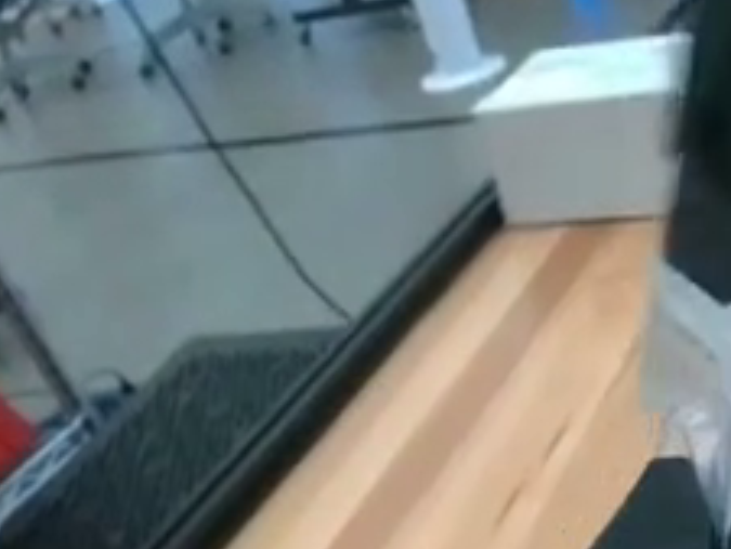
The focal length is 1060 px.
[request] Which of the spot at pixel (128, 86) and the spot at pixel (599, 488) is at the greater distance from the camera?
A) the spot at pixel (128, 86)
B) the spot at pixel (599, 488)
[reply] A
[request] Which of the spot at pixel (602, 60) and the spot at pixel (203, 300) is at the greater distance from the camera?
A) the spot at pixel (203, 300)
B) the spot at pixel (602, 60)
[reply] A
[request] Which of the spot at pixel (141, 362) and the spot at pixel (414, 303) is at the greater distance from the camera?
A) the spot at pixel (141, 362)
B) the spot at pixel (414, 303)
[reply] A
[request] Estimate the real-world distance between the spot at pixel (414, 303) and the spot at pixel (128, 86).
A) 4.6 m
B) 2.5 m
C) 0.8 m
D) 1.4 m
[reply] A
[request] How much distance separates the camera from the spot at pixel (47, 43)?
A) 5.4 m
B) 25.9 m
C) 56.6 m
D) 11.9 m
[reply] A
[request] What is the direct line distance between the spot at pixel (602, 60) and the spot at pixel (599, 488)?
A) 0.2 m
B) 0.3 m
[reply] B
